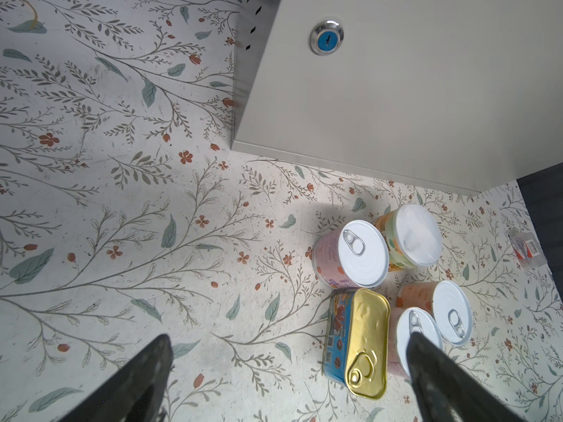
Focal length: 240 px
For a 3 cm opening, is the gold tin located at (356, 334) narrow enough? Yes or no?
no
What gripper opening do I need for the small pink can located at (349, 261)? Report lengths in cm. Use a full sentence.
The small pink can located at (349, 261) is roughly 9.4 cm across.
